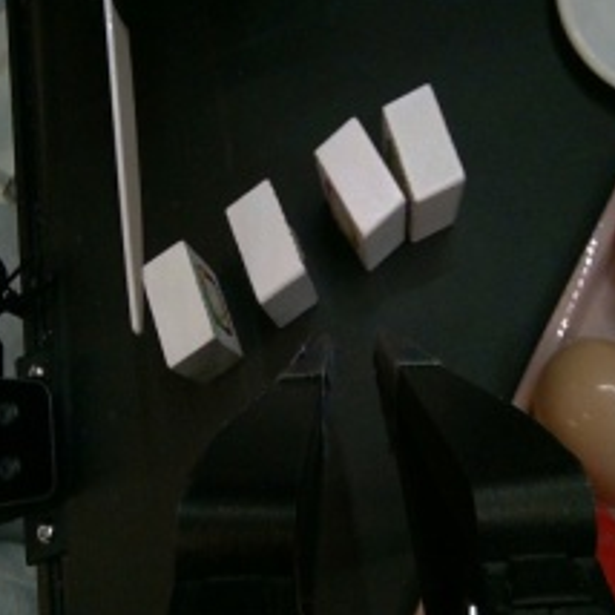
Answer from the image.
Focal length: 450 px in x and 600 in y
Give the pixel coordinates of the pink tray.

(610, 314)

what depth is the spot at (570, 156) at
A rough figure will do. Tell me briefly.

25 cm or so.

